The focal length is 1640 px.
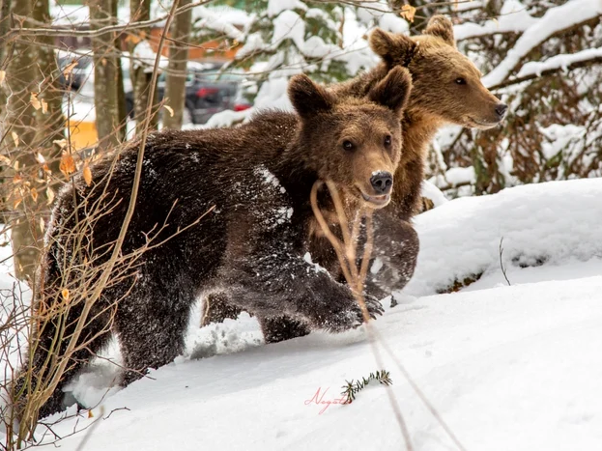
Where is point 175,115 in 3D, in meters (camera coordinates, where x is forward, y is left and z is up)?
(20.04, 1.54, 1.35)

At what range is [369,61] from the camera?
20892 millimetres

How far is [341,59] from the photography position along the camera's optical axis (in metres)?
21.2

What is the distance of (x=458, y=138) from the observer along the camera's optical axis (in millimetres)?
20801

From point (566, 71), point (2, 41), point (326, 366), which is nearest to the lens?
point (326, 366)

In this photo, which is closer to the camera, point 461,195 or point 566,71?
point 566,71

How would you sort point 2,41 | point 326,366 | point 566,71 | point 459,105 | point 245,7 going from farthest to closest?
point 245,7 > point 566,71 > point 459,105 > point 2,41 > point 326,366

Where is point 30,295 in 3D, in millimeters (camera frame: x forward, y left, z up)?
(13183, 2177, -568)

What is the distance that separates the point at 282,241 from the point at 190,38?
11599mm

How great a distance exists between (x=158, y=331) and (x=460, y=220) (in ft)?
13.2

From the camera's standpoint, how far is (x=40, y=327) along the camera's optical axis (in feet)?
29.6

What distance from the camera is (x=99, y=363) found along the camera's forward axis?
10.9m

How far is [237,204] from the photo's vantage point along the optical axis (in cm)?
1055

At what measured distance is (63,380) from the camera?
10.2 metres

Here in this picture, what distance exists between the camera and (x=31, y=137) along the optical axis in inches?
647

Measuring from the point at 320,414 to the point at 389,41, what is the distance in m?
6.36

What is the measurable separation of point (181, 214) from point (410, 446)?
6.12 metres

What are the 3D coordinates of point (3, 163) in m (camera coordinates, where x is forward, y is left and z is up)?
(8.86, 1.61, 0.33)

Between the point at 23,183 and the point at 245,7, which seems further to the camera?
the point at 245,7

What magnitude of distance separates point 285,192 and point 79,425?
2.47 metres

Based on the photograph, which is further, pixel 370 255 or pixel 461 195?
pixel 461 195

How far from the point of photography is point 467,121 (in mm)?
12862

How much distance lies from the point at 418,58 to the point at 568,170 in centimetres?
580
